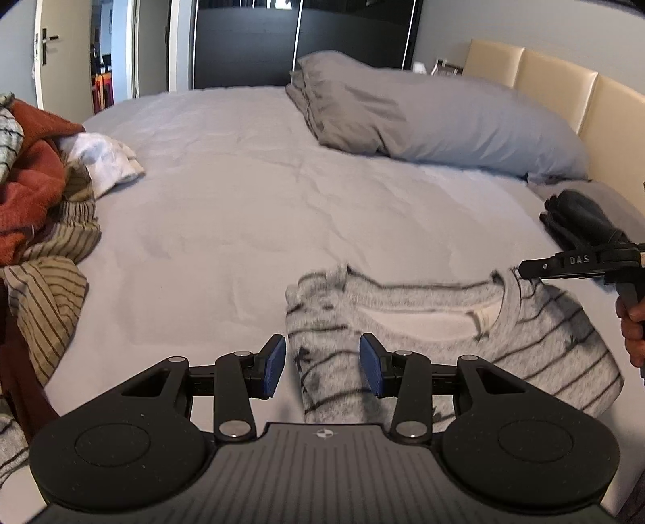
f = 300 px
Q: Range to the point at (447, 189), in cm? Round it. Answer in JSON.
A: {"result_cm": 56}
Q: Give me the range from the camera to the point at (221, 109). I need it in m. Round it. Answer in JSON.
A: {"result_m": 0.86}
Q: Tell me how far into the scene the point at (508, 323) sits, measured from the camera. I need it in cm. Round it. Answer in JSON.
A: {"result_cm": 24}
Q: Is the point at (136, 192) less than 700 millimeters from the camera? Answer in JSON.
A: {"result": true}
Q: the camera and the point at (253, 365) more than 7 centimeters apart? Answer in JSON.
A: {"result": true}
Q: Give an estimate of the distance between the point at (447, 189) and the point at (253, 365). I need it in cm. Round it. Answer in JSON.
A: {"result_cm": 57}
